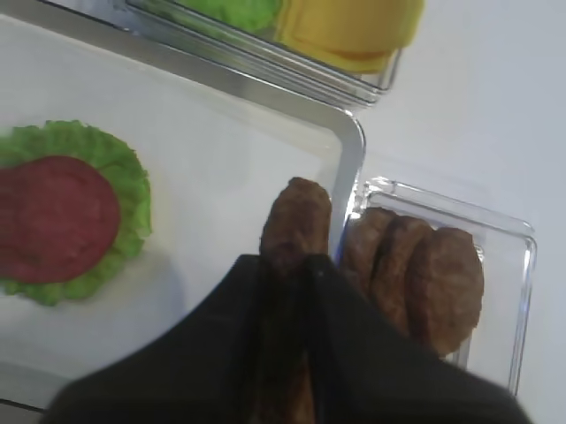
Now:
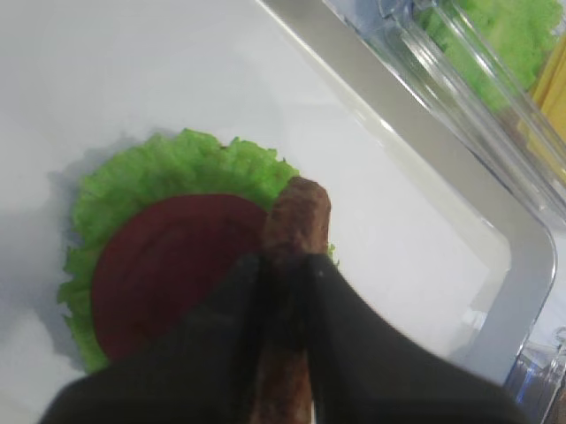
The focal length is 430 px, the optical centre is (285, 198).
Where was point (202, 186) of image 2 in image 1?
[36, 158]
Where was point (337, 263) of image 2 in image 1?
[176, 186]
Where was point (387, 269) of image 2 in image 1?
[223, 180]
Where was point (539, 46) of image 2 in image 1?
out of view
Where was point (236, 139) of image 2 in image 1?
[48, 121]
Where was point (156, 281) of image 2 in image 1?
[15, 219]
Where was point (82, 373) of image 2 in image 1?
[6, 295]
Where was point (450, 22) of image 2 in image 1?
out of view
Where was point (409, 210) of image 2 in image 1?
[229, 133]
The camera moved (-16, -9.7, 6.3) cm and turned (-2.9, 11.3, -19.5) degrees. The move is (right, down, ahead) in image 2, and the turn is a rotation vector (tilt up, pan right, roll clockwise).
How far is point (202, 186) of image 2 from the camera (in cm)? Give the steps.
Same point in image 1: (36, 158)
Lens distortion: small
Corrected for the turn = (36, 158) rotated by (2.9, -11.3, 19.5) degrees = (-58, 19)
Parallax in x = -58 - 202 = -260 px
Pixels from centre = -58 - 285 = -343 px
Depth = (focal length * move right - pixels from centre * move ahead) / parallax = (430 * (-16) - (-343) * 6.3) / (-260) = (-6880 - (-2160.9)) / (-260) = -4719.1 / (-260) = 18.2 cm
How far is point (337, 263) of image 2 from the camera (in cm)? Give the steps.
Same point in image 1: (176, 186)
Lens distortion: small
Corrected for the turn = (176, 186) rotated by (2.9, -11.3, 19.5) degrees = (96, 109)
Parallax in x = 96 - 337 = -241 px
Pixels from centre = 96 - 285 = -189 px
Depth = (focal length * move right - pixels from centre * move ahead) / parallax = (430 * (-16) - (-189) * 6.3) / (-241) = (-6880 - (-1190.7)) / (-241) = -5689.3 / (-241) = 23.6 cm
